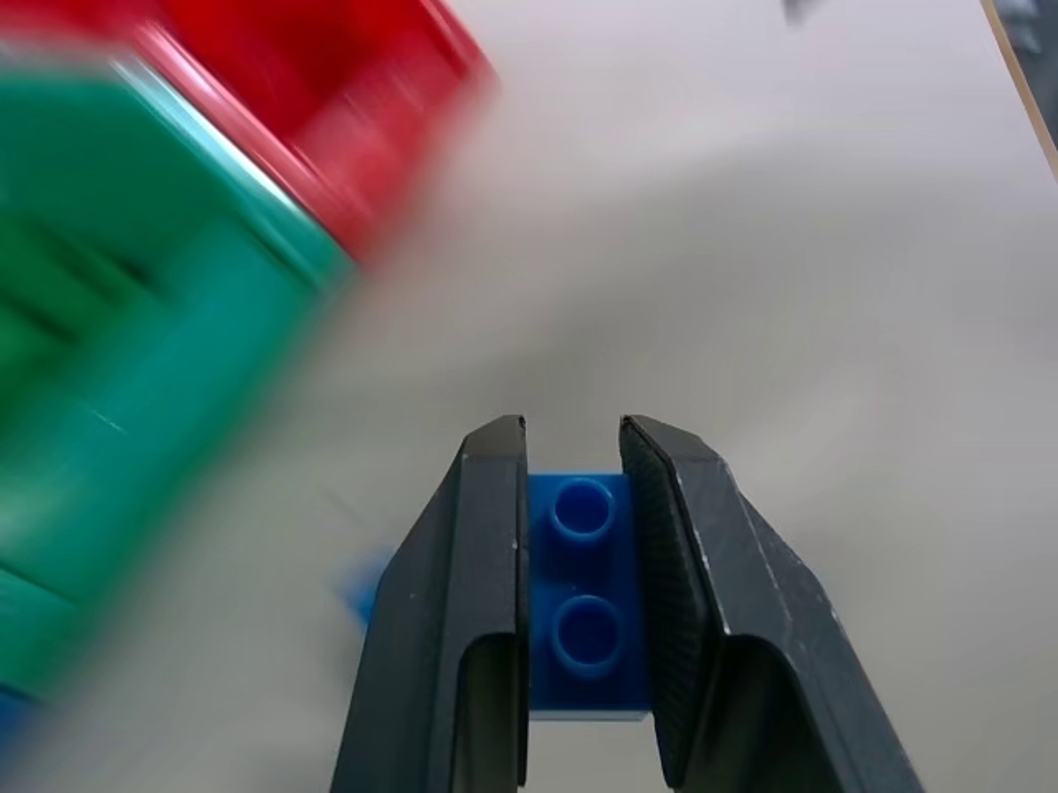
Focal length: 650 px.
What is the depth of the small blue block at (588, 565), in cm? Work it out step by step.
Real size ~ 2.9 cm
Edges: (587, 474), (590, 718)
Size in the image = sqrt((590 - 587)**2 + (718 - 474)**2) = 244 px
Depth = focal length * real size / size in the image = 650 * 2.9 / 244 = 7.7 cm
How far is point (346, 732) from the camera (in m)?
0.055
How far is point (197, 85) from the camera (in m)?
0.181
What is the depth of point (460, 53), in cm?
26.6
